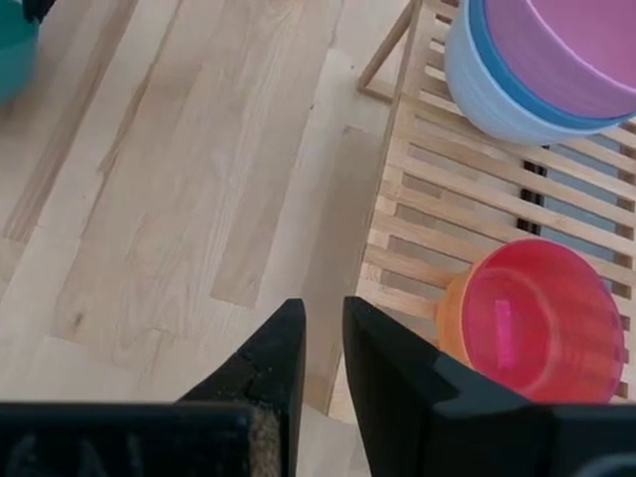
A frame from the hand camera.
Range to the yellow bowl at (x=453, y=314), in cm?
29.4 cm
closer to camera: the point at (x=237, y=433) or the white bowl at (x=476, y=96)?
the point at (x=237, y=433)
quick check: the point at (x=358, y=113) or the point at (x=590, y=300) closer to cam?
the point at (x=590, y=300)
What's the z-distance of the blue bowl at (x=489, y=72) from the camera, in cm?
29.7 cm
Calculate the distance from the point at (x=541, y=135) to the white bowl at (x=476, y=96). Report lengths in cm.
5.2 cm
From the camera, how far is the point at (x=395, y=141), in cm?
35.2 cm
Is the point at (x=4, y=221) at less than 20 cm from the camera?
nope
Tell me how far into the scene the point at (x=115, y=394) sits, measured from the camera. Report lengths in cm.
39.3 cm
